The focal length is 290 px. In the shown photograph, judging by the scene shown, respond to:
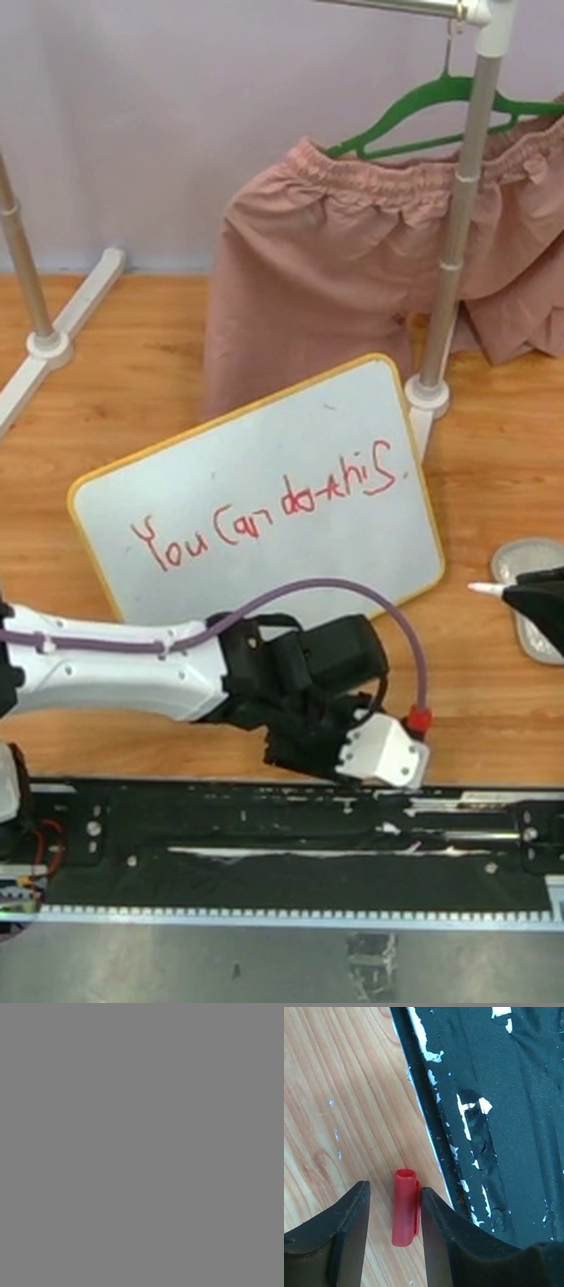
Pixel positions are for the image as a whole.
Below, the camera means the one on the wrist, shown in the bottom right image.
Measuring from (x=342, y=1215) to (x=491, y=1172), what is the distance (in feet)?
0.278

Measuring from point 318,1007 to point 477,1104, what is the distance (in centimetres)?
8.2

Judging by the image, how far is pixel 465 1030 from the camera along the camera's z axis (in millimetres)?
126

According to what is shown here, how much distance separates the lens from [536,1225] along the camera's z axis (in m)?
0.162

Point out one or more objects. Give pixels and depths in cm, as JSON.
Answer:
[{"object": "black base rail", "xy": [521, 1112], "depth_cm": 13.9}, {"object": "small red cap", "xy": [404, 1207], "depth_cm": 14.5}]

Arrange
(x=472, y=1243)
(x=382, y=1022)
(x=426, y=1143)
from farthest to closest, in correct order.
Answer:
(x=426, y=1143) > (x=382, y=1022) > (x=472, y=1243)

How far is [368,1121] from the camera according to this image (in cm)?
13.7

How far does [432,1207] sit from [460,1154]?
4.5 centimetres

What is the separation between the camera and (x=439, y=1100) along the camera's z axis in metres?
0.136

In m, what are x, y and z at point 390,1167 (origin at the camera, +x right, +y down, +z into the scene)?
(-0.017, 0.011, 0.147)

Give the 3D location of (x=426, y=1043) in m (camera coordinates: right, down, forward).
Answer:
(0.001, -0.045, 0.127)

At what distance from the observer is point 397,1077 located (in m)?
0.131

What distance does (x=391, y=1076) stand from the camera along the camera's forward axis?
0.428 feet

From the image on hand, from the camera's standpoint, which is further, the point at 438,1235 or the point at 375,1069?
the point at 375,1069

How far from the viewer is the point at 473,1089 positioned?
0.442 ft

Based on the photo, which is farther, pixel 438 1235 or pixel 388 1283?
pixel 388 1283

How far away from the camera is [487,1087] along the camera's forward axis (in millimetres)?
135

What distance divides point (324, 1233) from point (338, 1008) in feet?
0.307
